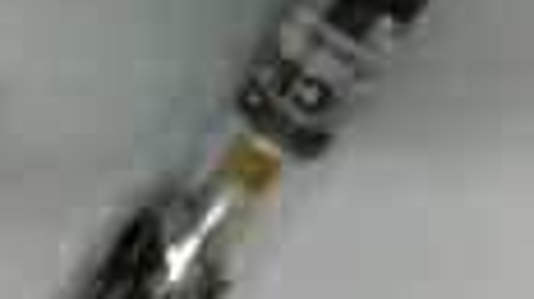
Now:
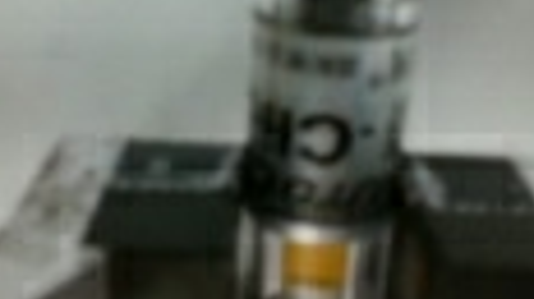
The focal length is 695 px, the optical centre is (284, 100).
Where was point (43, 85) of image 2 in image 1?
out of view
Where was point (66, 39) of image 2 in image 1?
out of view
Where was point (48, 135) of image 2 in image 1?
out of view
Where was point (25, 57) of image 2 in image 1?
out of view
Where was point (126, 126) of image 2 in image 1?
out of view
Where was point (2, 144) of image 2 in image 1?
out of view
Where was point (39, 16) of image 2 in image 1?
out of view
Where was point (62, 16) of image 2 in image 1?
out of view
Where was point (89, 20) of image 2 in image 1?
out of view
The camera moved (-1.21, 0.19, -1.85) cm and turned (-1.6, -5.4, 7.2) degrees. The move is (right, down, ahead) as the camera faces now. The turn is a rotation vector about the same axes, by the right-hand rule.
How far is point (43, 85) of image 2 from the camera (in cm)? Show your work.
In image 1: out of view, so can't triangulate
Depth by eye ≈ 10.6 cm
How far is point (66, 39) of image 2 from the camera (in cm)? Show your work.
In image 1: out of view, so can't triangulate
Depth by eye ≈ 10.3 cm
